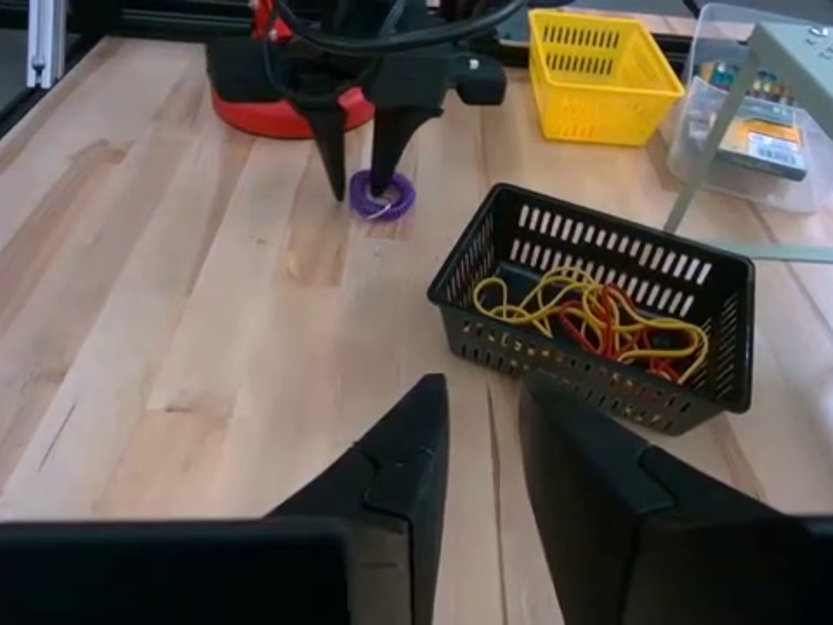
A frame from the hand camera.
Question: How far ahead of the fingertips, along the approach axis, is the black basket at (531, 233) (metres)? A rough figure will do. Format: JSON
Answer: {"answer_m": 0.25}

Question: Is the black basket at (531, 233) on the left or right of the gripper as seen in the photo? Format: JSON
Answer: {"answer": "right"}

